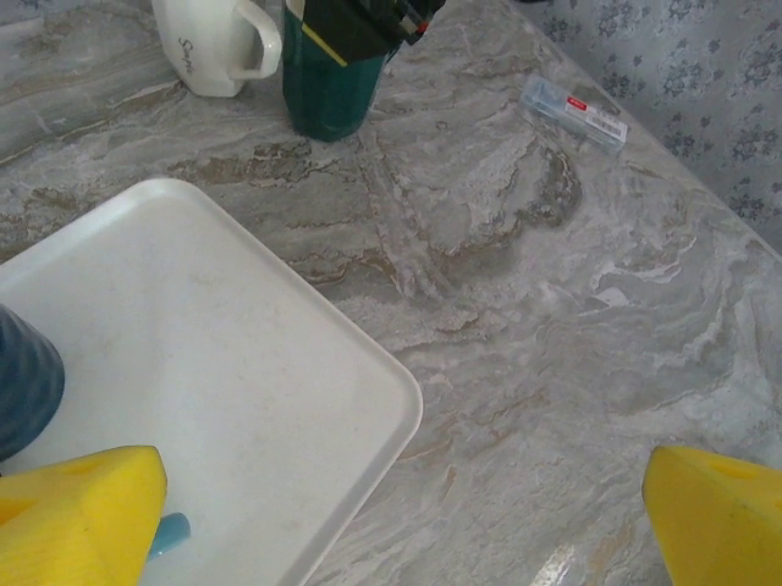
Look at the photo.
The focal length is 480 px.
1. In gripper-forward terms, how far away is the teal mug from the tips?
[A] 45 millimetres
[B] 168 millimetres
[C] 322 millimetres
[D] 87 millimetres
[C]
2. Teleop check — nudging the hand 100 millimetres forward, would it still be short of the white tray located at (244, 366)?
[A] Yes
[B] No
[A]
3. Gripper needs to go left or right to reach the white tray?
[A] right
[B] left
[B]
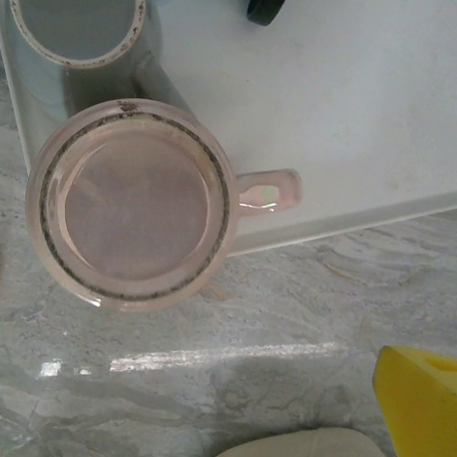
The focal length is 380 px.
4. In gripper-forward terms, how far away is the pink mug located at (130, 205) from the tips?
[A] 64 millimetres
[B] 38 millimetres
[C] 107 millimetres
[D] 23 millimetres
[A]
5. Gripper needs to go left or right to reach the pink mug located at (130, 205)?
[A] left
[B] right
[A]
